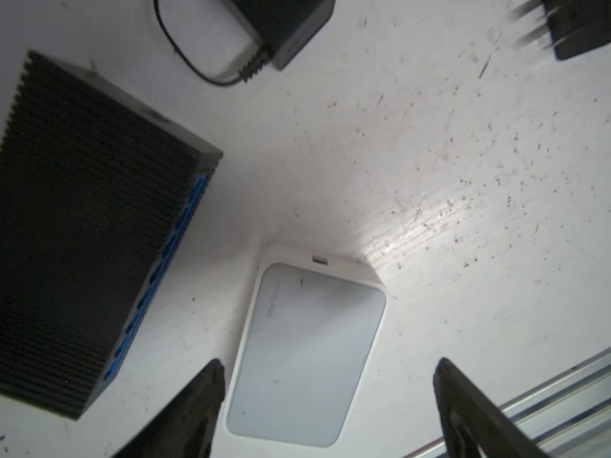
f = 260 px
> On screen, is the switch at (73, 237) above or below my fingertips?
In the photo, the switch at (73, 237) is above the fingertips.
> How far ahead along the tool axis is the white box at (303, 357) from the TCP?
Looks like 3.2 centimeters.
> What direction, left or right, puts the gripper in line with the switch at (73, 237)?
I'd say left.
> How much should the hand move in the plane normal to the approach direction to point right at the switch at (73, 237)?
The alignment correction needed for the switch at (73, 237) in the end effector's frame is 10.4 centimeters left and 3.4 centimeters up.
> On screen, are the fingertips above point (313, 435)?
Yes.
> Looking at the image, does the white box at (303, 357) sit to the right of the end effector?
no
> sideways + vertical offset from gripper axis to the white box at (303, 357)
It's 1.1 centimeters left and 3.4 centimeters down in the gripper's frame.
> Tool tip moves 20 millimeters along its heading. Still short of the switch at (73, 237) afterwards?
yes
